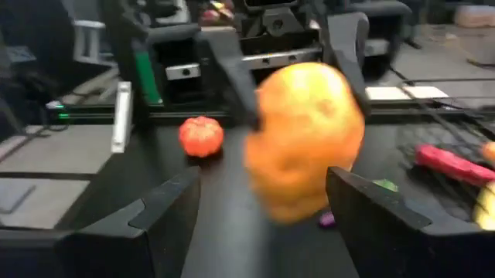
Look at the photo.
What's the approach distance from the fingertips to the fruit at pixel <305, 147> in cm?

~0.7 cm

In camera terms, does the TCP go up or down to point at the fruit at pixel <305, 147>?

up

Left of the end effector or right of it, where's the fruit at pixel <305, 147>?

right

